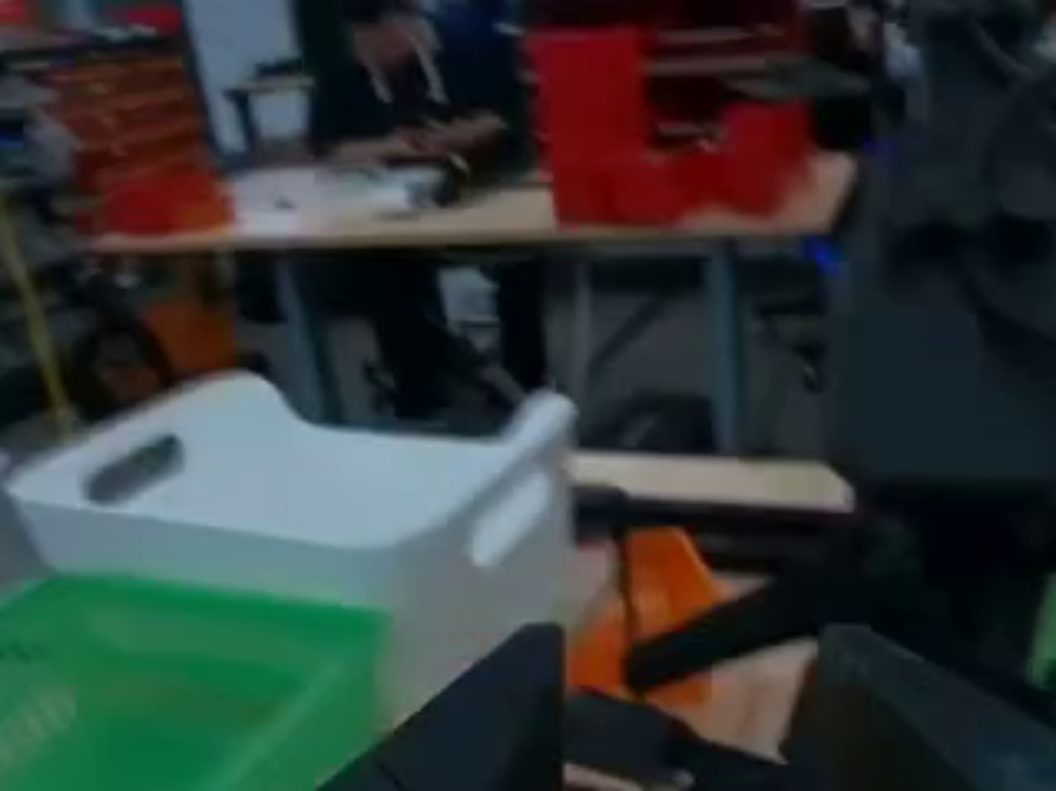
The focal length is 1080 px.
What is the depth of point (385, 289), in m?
3.42
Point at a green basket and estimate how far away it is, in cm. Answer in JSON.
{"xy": [81, 746], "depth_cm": 39.0}
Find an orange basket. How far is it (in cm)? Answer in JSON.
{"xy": [667, 554], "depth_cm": 68.0}
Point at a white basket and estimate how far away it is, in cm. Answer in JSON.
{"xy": [213, 491], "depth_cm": 46.6}
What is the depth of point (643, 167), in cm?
226.6
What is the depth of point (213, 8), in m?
4.99
